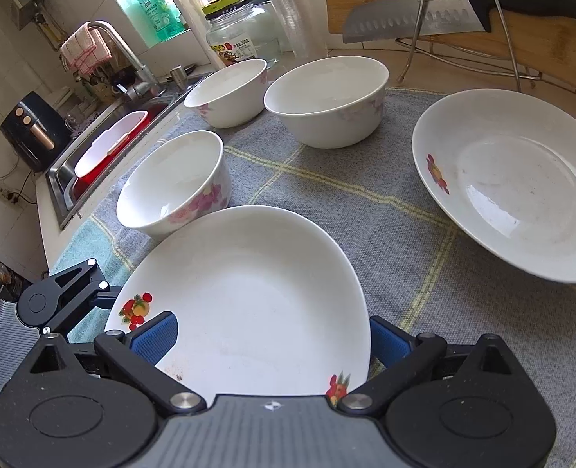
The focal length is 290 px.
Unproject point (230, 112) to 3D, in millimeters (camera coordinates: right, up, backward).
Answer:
(-62, 136, -300)

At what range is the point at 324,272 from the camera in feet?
0.50

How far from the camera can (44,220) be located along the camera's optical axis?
482 millimetres

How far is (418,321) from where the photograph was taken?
0.14 meters

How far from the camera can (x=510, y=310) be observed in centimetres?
12.4

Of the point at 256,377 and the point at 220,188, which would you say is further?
the point at 220,188

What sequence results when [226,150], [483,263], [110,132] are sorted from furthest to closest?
[110,132] → [226,150] → [483,263]

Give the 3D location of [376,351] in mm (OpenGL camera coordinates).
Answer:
(40, -51, -117)

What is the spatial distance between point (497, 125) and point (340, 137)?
13.8 cm

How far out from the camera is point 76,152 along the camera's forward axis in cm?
77.5

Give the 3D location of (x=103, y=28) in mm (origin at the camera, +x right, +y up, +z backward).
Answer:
(-422, 496, -452)

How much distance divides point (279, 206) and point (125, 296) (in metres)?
0.14

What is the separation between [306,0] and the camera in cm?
30.4

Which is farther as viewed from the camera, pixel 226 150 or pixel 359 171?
pixel 226 150

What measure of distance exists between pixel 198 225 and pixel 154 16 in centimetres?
76.7

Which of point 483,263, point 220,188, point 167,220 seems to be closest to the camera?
point 483,263

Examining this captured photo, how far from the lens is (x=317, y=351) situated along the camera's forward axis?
14.5 cm

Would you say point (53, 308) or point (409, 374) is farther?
point (53, 308)

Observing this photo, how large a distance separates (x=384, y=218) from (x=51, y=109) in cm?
124.7

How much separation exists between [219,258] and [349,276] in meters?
0.10

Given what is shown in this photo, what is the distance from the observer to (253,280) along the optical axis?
18.7 cm

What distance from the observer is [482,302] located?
134mm

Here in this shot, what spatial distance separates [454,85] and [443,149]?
0.13 metres
